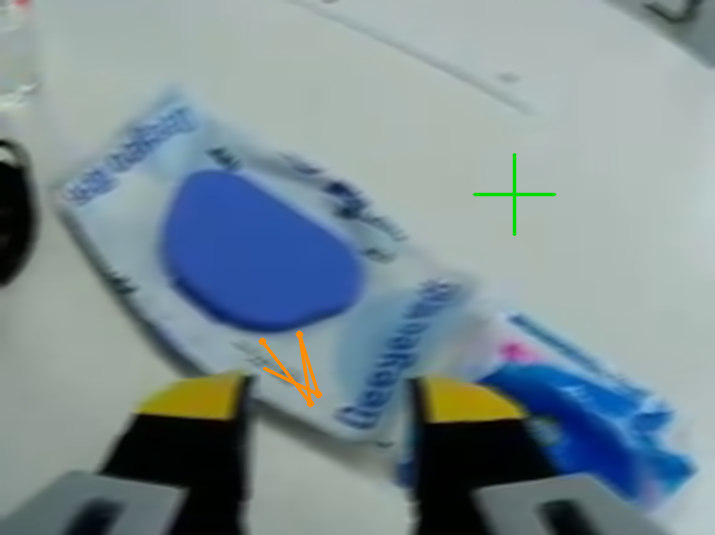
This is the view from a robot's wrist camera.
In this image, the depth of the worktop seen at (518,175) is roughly 301 millimeters.
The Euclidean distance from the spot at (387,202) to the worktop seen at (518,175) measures 108 millimeters.
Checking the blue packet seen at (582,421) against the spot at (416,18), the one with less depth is the blue packet seen at (582,421).
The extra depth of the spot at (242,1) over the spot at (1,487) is 245 millimeters.
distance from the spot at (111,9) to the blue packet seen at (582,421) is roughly 489 millimeters
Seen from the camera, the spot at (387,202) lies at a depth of 262 millimeters.
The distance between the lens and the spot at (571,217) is 287 millimeters.
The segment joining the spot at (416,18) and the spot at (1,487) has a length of 511 millimeters.
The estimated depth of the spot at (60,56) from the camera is 283 millimeters.
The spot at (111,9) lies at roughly 333 millimeters from the camera.
